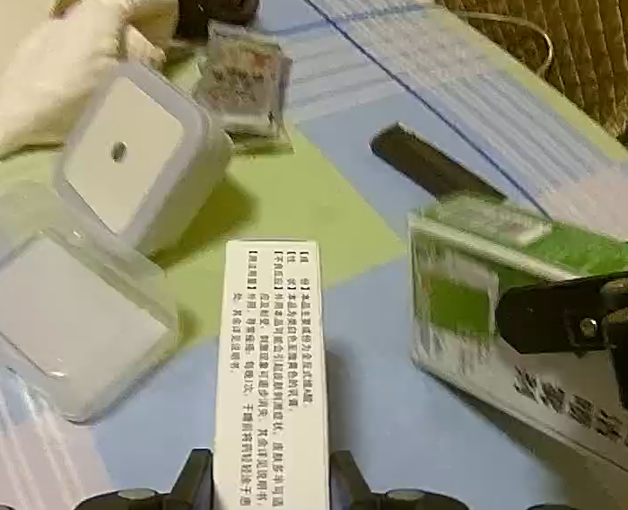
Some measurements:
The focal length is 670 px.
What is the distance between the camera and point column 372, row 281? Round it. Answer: 11 inches.
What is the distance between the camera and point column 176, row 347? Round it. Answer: 9 inches.
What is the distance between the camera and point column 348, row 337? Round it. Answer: 10 inches.
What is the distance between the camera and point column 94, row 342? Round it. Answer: 9 inches.
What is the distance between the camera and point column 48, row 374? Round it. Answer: 9 inches.
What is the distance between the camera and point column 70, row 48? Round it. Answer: 11 inches.
